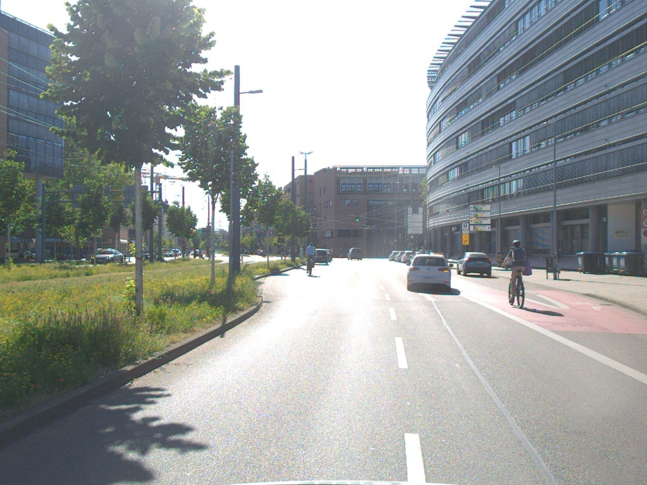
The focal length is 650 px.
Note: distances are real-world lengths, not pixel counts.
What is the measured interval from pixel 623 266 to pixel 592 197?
20.7 ft

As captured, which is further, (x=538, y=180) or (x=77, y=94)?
(x=538, y=180)

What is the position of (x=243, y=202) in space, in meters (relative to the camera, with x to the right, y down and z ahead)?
(-4.21, -1.99, 34.28)

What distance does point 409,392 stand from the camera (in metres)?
6.99

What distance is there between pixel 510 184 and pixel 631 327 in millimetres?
45908

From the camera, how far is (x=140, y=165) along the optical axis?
34.7ft

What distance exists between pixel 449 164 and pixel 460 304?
60561mm

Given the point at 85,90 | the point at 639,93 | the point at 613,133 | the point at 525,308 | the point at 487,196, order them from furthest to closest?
the point at 487,196 > the point at 613,133 > the point at 639,93 > the point at 525,308 > the point at 85,90

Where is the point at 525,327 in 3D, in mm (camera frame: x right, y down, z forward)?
(4086, 1642, 13301)

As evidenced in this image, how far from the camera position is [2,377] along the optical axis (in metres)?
5.75

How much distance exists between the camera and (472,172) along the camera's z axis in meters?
68.5

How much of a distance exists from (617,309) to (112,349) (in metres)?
15.2

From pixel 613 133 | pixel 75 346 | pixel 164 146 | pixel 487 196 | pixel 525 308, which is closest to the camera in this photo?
pixel 75 346

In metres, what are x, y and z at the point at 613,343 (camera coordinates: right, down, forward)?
(4.95, 1.65, 11.23)

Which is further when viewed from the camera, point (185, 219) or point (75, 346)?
point (185, 219)

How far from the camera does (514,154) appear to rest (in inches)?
2213

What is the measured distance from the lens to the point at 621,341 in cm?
1153

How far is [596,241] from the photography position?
145 ft

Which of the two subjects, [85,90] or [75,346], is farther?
[85,90]

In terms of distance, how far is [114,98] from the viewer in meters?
10.3

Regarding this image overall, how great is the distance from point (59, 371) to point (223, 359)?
2.51 meters

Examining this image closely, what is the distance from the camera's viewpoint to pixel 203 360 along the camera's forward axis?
27.5ft

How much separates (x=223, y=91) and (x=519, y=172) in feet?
157
